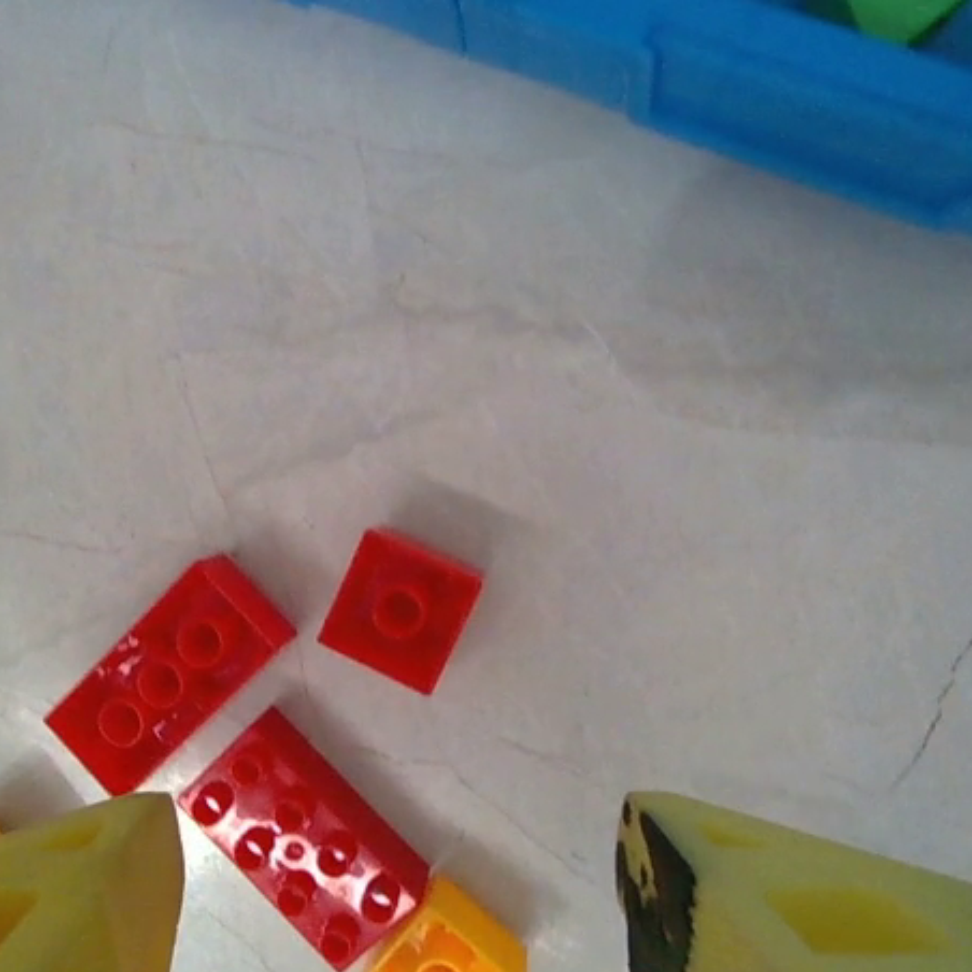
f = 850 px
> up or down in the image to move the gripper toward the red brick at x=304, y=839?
down
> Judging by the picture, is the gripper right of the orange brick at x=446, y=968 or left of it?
left
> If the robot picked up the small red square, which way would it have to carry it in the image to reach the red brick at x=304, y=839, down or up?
down
